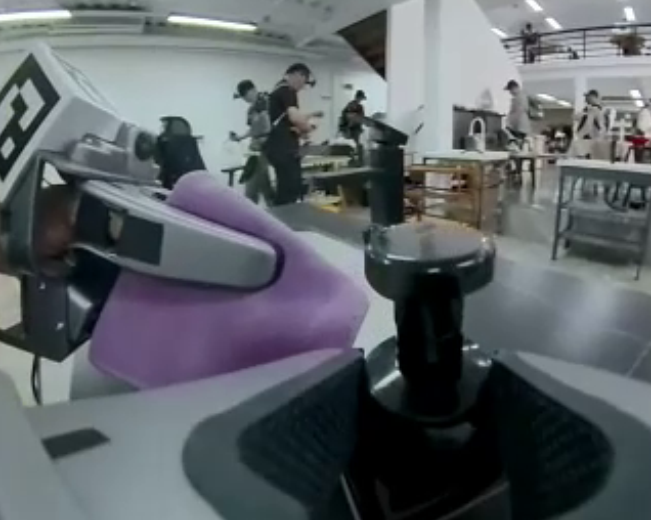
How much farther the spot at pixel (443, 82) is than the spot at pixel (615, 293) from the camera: 7.9 ft.
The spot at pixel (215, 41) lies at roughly 14.5 ft from the camera.
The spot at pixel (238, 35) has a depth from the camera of 14.7 ft.
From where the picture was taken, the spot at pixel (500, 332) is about 0.8 ft away.
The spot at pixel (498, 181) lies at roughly 8.4 ft from the camera.
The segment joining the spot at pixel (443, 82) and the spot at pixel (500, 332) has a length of 10.5 ft.
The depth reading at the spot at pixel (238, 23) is 11.8 ft.
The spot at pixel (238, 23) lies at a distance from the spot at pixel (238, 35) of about 3.5 ft.
